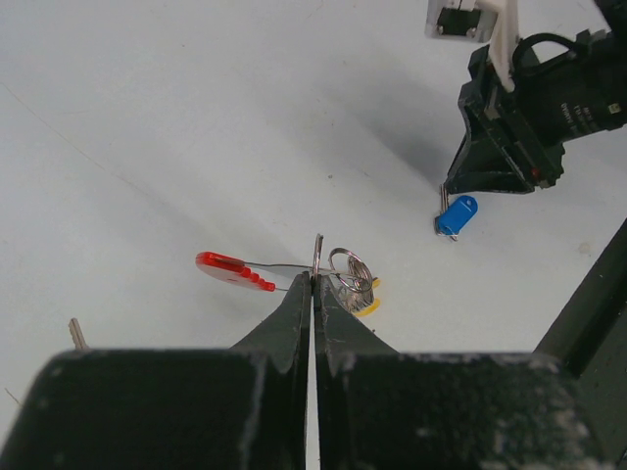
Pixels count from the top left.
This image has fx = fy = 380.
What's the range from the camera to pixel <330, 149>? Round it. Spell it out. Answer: fifteen inches
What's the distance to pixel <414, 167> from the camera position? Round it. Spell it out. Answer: fifteen inches
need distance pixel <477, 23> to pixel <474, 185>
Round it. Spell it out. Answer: six inches
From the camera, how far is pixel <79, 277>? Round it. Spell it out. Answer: fourteen inches
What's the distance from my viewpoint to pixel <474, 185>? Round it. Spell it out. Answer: thirteen inches
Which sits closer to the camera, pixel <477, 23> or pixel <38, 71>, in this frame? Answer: pixel <477, 23>
